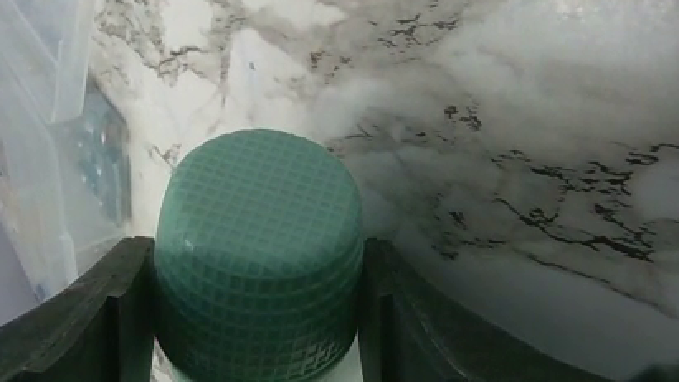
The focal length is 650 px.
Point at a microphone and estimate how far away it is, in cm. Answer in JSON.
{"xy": [260, 238], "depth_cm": 10.9}
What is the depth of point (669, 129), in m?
0.089
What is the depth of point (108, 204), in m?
0.299
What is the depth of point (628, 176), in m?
0.096
